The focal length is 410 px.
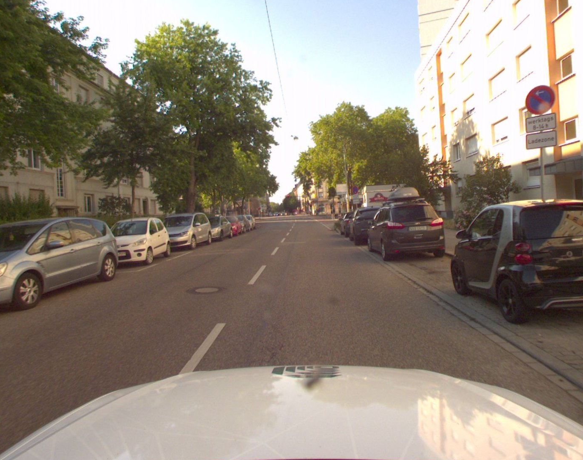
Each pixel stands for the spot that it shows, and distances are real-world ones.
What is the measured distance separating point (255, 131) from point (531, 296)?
101 ft

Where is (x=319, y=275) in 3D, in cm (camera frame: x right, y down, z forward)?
(69, 106, 986)

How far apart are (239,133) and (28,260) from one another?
26.9m

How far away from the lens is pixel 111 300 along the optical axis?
24.5 ft

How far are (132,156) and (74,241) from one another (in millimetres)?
15684

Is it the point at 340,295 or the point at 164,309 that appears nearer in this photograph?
the point at 164,309

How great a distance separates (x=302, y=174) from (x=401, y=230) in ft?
203

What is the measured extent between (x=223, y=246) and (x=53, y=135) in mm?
9255

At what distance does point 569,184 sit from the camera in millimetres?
17930

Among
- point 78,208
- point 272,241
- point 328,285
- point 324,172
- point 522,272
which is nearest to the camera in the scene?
point 522,272

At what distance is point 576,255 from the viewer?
4950 mm

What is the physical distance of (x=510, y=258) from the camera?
5.13 m

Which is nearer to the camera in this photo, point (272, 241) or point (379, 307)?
point (379, 307)

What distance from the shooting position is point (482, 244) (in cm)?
569

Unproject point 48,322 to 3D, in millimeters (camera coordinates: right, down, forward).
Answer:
(-3540, 1318, 6130)

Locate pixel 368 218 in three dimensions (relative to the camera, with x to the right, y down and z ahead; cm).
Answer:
(324, -49, 1722)

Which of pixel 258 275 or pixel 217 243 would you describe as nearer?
pixel 258 275

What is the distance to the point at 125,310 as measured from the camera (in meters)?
6.63

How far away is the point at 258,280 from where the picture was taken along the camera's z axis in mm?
9218

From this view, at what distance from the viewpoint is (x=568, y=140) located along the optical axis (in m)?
17.7

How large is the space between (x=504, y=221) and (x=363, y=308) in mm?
2381

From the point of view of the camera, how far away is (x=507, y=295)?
17.5 feet

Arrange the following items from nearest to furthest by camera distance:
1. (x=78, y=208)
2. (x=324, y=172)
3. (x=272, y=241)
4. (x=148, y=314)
(x=148, y=314)
(x=272, y=241)
(x=78, y=208)
(x=324, y=172)
